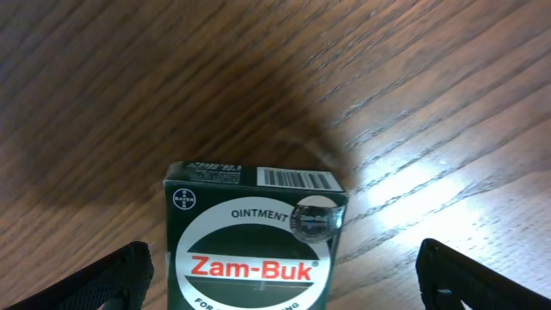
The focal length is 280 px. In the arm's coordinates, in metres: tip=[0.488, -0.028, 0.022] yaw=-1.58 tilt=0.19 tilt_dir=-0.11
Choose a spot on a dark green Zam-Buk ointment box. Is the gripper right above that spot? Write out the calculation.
Dark green Zam-Buk ointment box: pixel (255, 216)
Where the gripper would land: (275, 248)
Gap right in the picture: about -0.007 m
Gap up in the picture: about 0.013 m
Picture right, in the arm's axes = (cos(yaw), sin(yaw)) = (cos(-1.58), sin(-1.58)) = (-0.009, -1.000)
Picture up, in the arm's axes = (-sin(yaw), cos(yaw)) = (1.000, -0.009)
Move = gap right * picture right + gap up * picture up = -0.007 * (-0.009, -1.000) + 0.013 * (1.000, -0.009) = (0.013, 0.007) m
New position = tip + move = (0.488, -0.028) + (0.013, 0.007) = (0.501, -0.021) m
Distance to move = sqrt(0.013^2 + 0.007^2) = 0.015 m
Lined up (within 0.02 m)? 0.015 < 0.02, so yes
